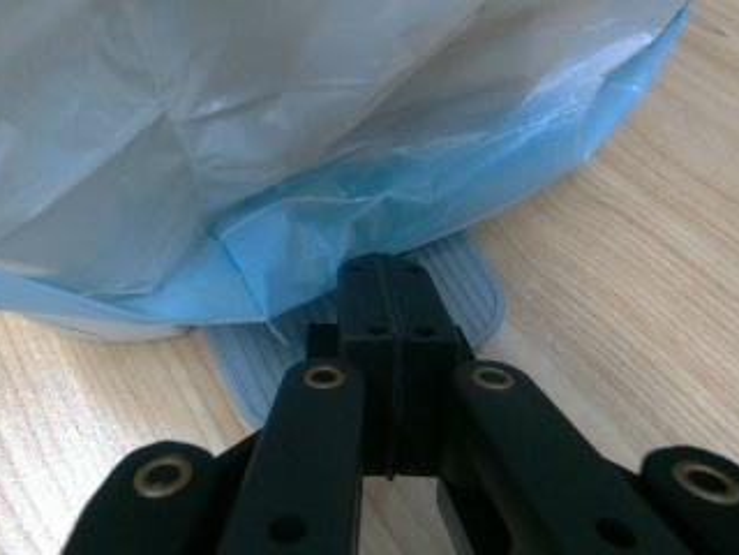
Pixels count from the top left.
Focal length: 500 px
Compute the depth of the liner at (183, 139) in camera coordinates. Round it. 6 centimeters
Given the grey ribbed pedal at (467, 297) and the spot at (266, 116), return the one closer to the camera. the spot at (266, 116)
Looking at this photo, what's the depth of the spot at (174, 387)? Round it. 12 centimeters
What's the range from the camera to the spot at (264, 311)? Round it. 9 centimeters
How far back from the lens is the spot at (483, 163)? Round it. 11 centimeters
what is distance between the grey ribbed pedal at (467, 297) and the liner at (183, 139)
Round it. 9 centimeters
